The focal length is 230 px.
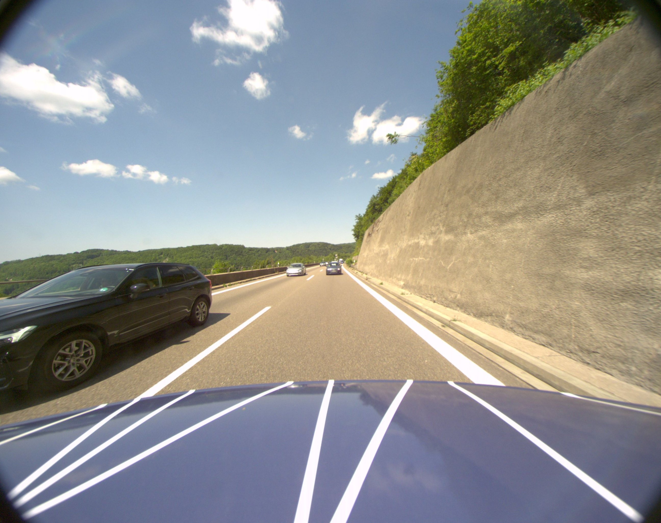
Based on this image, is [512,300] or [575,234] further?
[512,300]

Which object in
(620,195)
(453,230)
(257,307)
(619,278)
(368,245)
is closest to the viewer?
(619,278)

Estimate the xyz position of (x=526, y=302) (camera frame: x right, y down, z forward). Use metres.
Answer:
(3.29, 0.65, 3.93)

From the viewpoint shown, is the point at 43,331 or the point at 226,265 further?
the point at 226,265

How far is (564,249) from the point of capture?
3504 millimetres

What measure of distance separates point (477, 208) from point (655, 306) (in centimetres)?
416

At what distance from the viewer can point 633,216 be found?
278 cm

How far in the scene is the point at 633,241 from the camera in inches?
107

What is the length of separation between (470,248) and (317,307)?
5.14 m

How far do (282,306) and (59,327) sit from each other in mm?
6207

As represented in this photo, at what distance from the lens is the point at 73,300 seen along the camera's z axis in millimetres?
4441

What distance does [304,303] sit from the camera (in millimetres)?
9173

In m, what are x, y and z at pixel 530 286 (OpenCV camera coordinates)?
(3.38, 0.38, 3.95)

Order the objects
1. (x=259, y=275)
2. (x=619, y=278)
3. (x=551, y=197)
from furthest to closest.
(x=259, y=275) → (x=551, y=197) → (x=619, y=278)

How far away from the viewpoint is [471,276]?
18.5 feet

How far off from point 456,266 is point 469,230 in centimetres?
102

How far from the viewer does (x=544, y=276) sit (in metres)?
3.75

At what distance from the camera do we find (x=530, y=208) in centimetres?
427

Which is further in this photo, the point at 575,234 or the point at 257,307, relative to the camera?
the point at 257,307

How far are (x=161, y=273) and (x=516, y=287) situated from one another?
7.13 m

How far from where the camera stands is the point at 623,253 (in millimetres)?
2776

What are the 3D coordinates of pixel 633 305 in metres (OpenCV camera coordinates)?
(3.31, 0.46, 2.54)

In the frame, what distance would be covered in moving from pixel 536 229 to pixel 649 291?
74.7 inches
